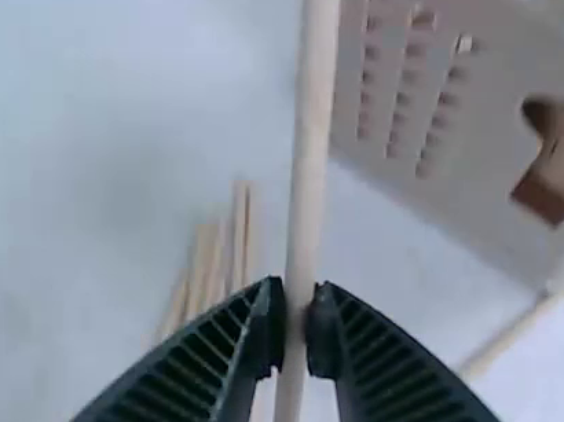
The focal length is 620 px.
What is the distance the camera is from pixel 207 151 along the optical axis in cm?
32.5

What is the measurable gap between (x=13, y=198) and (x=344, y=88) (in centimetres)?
18.6

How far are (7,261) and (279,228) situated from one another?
134 millimetres

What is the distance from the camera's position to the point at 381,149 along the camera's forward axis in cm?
26.4

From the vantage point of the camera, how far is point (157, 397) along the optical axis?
0.320ft

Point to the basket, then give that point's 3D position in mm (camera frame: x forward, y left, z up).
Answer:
(454, 128), at (211, -60, 29)

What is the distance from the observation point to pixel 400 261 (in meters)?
0.299

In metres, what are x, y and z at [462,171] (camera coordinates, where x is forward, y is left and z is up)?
(0.232, -0.069, 0.015)

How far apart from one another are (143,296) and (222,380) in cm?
20.9

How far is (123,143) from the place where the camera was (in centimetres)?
33.0

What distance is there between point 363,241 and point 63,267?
147 mm

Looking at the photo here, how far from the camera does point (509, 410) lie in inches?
10.76

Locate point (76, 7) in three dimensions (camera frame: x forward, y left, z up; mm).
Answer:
(357, 113, 113)

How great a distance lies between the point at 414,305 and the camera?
0.292m

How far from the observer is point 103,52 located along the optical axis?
1.139ft

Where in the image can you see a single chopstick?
[312,87]

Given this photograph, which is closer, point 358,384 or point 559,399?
point 358,384

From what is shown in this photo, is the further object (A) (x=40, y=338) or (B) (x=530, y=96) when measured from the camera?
(A) (x=40, y=338)

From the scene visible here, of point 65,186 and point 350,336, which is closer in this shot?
point 350,336
